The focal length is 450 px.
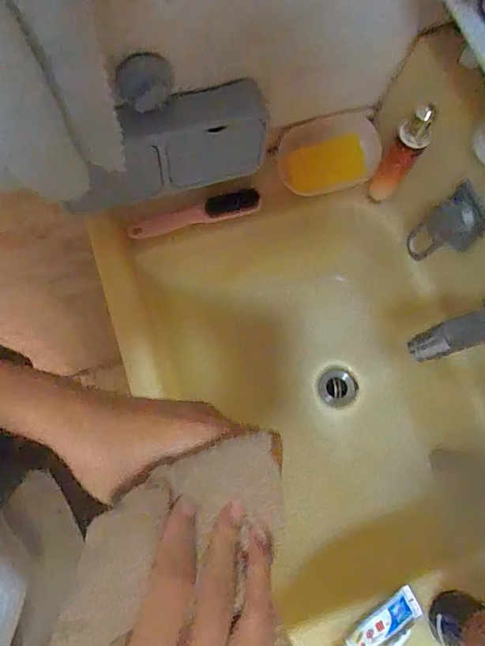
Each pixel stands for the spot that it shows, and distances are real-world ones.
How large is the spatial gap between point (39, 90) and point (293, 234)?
1.309 feet

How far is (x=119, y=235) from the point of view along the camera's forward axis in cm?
60.1

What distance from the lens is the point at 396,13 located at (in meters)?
0.480

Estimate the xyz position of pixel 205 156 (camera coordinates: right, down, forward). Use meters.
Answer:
(-0.043, -0.194, 0.518)

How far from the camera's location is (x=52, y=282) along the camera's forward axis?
0.785 m

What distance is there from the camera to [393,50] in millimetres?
524

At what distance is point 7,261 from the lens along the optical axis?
69.0cm

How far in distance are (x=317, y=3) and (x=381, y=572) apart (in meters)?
0.690

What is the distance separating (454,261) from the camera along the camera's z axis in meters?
0.640

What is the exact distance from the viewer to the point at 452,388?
65.5 centimetres

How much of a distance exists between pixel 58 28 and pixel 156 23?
0.438ft

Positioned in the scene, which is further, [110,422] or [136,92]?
[136,92]

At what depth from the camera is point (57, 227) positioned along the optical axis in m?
0.641

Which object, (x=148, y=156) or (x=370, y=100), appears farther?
(x=370, y=100)

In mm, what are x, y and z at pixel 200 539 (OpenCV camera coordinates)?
(-21, 110, 226)

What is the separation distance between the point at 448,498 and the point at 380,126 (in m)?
0.521

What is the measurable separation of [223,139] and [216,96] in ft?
0.142

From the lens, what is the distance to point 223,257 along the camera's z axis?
0.657 meters

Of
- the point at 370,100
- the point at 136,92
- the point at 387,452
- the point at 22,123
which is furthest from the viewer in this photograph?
the point at 387,452

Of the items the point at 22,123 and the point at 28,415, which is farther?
the point at 22,123

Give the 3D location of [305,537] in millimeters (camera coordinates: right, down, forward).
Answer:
(92, 315, 654)

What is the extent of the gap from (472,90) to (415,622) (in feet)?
1.993

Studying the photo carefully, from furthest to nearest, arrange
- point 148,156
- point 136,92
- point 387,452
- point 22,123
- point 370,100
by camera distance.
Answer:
point 387,452
point 370,100
point 148,156
point 136,92
point 22,123
